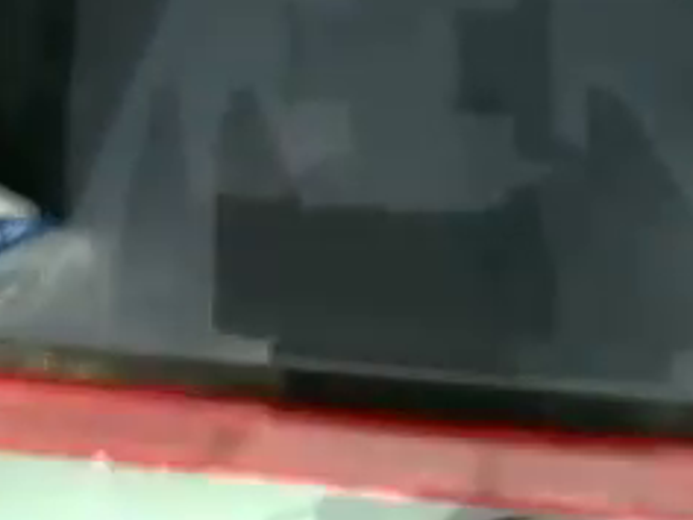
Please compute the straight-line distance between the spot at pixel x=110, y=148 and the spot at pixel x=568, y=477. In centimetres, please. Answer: 13.3
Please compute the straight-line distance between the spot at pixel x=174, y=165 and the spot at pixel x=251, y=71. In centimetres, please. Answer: 3.0
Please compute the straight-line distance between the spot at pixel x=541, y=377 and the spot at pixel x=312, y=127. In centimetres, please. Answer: 7.8
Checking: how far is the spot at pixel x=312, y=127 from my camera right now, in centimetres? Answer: 23.5
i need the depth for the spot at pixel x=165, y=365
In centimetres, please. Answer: 23.0
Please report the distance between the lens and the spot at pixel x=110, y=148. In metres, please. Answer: 0.240
